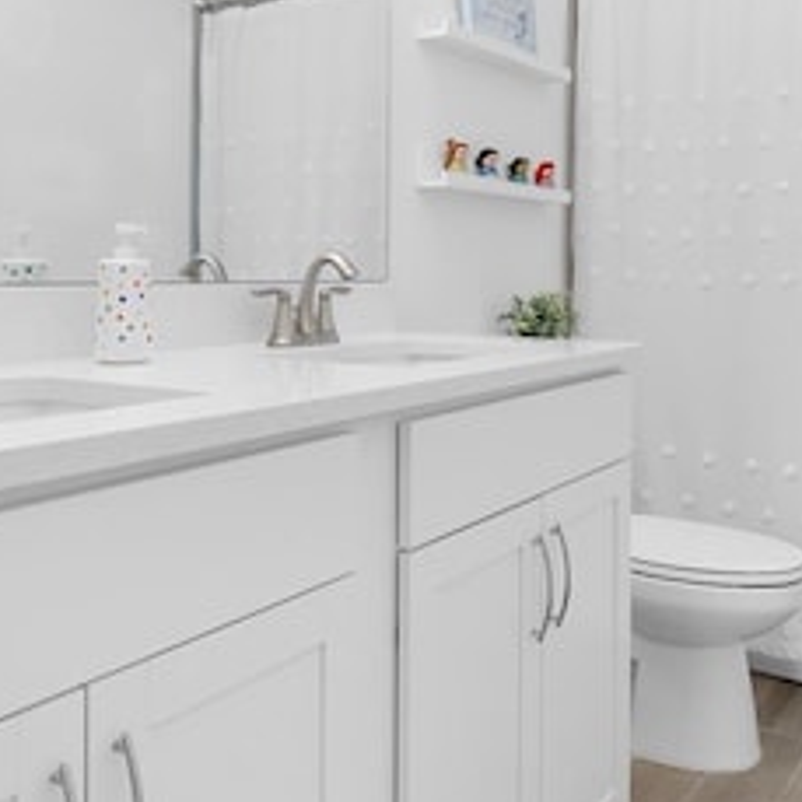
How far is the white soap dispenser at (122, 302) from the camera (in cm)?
142.5
